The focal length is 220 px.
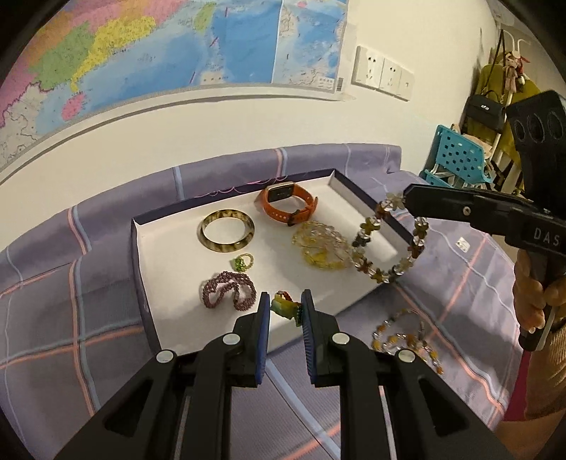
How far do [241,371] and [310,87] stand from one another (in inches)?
15.34

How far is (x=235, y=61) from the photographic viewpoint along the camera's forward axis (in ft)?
0.681

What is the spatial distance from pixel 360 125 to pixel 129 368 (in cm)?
55.9

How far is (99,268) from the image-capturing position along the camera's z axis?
0.595ft

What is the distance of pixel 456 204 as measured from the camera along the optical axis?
0.310ft

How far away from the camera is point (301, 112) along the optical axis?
0.325 m

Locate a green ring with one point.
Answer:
[242,262]

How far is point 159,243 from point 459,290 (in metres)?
0.394

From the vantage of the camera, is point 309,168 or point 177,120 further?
point 309,168

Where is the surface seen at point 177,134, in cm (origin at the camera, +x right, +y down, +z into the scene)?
(-14.5, -14.9, 24.3)

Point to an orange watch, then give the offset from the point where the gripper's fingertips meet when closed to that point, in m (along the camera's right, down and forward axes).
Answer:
(287, 203), offset (0.006, -0.090, 0.161)

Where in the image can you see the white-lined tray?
(170, 311)

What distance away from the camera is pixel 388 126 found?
46.6cm

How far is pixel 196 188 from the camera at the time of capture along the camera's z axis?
0.286m

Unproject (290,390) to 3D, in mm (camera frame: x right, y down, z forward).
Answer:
(5, 115, 142)

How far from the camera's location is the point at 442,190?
0.334ft

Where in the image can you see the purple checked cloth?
[53,318]

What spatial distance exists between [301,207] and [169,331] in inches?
8.64

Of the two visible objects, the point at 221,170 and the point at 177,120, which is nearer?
the point at 177,120

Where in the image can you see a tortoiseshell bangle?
[226,231]

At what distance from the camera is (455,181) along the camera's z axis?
0.665 meters

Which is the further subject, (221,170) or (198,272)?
(221,170)

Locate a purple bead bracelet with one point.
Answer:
(228,291)
